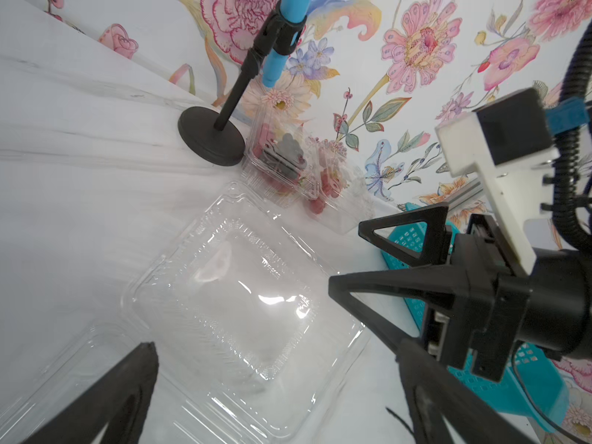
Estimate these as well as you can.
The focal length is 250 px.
Along the tool's pointing axis, how far past the tip is the container at <234, 292>? Measure in millimeters. A rough figure will do. Leave out the unit. Answer: 150
If I wanted my jaws lined up with the container at <234, 292>, how far would I slide sideways? Measure in millimeters. A rough figure will do. Answer: left 50
